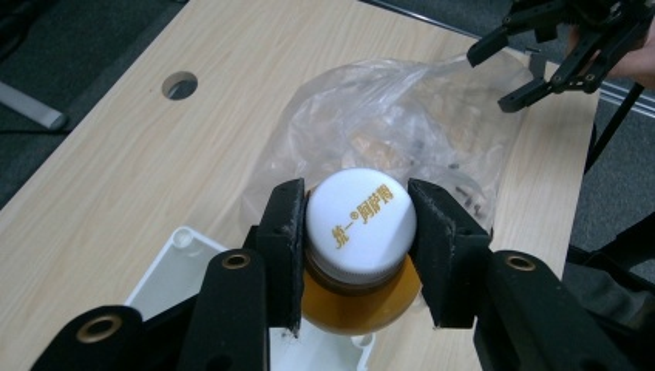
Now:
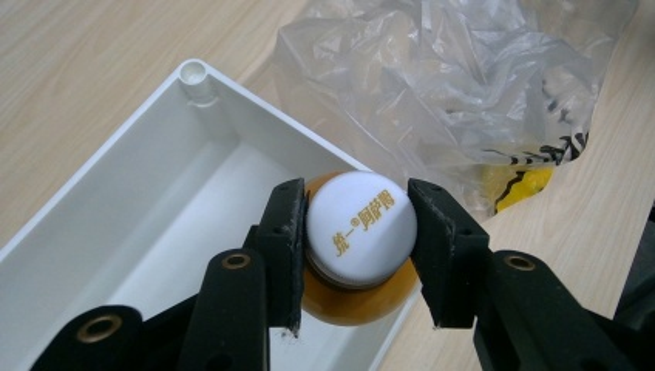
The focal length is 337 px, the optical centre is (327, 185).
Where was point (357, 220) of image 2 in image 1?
moved
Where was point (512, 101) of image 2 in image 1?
hidden
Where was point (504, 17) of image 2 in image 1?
[421, 135]
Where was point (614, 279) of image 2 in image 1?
hidden
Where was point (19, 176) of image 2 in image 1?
[57, 319]
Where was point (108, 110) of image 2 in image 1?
[122, 253]
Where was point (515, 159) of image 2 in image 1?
hidden
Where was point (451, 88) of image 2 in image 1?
hidden
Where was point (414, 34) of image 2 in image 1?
hidden
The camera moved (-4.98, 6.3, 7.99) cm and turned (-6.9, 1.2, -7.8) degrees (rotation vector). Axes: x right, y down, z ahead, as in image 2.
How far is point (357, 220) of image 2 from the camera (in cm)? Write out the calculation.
Match in image 1: it moved, so can't triangulate
Depth ≈ 9.0 cm
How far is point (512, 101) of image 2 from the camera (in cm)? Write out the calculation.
Match in image 1: hidden, so can't triangulate
Depth ≈ 22.1 cm
